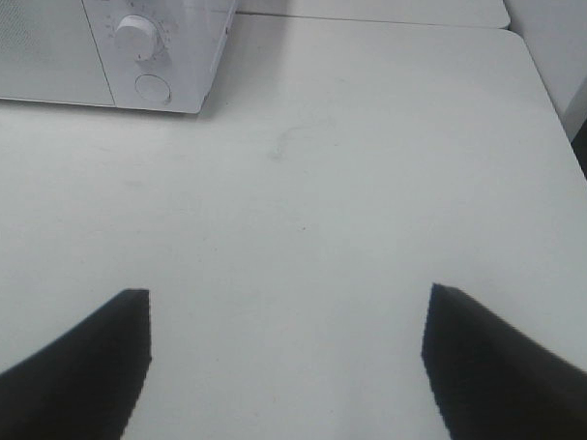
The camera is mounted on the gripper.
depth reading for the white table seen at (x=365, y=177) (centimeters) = 49.0
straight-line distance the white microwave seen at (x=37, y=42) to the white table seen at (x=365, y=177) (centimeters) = 34.8
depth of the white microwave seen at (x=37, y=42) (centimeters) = 46.3
